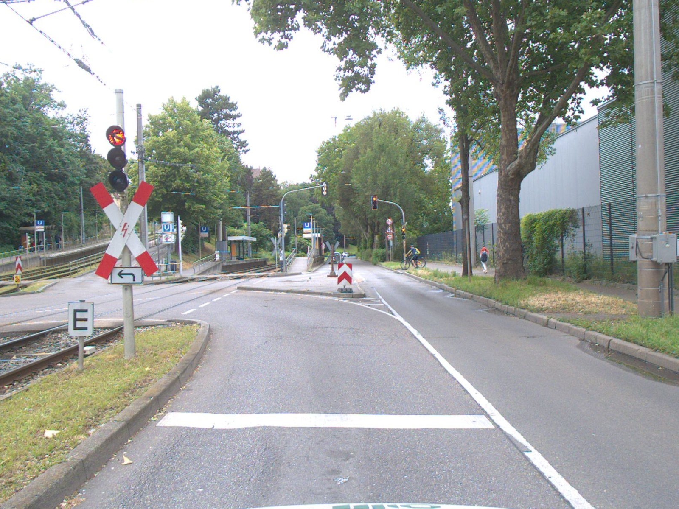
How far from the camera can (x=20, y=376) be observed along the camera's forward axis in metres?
9.49

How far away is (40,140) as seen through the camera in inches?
3074

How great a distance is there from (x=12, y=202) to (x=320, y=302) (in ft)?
193

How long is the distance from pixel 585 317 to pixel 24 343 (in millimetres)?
11093

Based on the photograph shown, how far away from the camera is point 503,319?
53.4ft

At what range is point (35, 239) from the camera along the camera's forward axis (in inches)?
3063

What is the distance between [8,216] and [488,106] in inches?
2336

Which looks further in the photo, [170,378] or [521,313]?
[521,313]

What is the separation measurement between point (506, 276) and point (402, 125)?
56044 millimetres

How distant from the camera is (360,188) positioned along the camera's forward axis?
6919 cm

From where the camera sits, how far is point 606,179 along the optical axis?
99.4 ft

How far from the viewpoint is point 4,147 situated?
78572 millimetres

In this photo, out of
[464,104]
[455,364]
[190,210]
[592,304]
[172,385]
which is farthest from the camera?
[190,210]

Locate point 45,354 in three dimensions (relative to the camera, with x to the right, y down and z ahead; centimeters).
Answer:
(-515, 168, 1211)

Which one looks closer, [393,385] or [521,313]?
[393,385]

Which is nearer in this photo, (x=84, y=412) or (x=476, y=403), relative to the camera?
(x=84, y=412)

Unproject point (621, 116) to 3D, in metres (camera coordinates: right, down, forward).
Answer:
(7.15, -3.35, 17.25)

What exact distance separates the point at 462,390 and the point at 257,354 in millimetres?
3611

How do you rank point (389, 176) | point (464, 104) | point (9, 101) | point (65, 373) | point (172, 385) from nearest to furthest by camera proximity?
point (172, 385)
point (65, 373)
point (464, 104)
point (389, 176)
point (9, 101)

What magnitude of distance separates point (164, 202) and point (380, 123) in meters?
27.8

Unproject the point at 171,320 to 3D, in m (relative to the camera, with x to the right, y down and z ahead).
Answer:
(-3.73, 1.40, 15.24)

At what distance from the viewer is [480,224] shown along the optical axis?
46.0 meters

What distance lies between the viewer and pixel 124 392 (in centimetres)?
670
